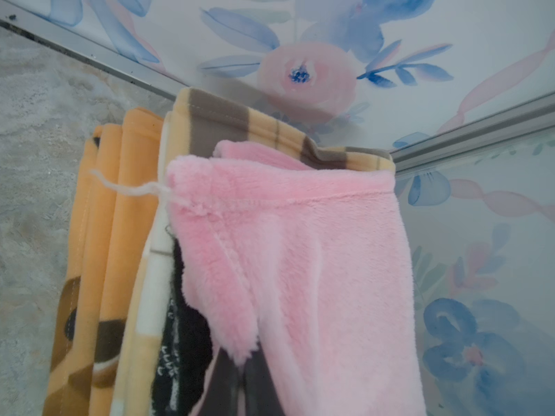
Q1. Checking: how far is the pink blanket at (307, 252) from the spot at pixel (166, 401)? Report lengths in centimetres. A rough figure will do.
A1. About 13 cm apart.

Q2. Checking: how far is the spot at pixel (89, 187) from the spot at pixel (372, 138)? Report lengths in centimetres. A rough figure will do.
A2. About 43 cm apart.

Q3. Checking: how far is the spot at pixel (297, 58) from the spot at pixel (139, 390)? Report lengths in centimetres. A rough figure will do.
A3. About 34 cm apart.

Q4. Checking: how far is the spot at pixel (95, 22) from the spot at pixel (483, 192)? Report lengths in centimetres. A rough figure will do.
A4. About 54 cm apart.

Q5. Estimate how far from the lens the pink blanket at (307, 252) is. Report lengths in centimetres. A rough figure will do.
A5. 15 cm.

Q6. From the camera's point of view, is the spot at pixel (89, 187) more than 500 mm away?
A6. no

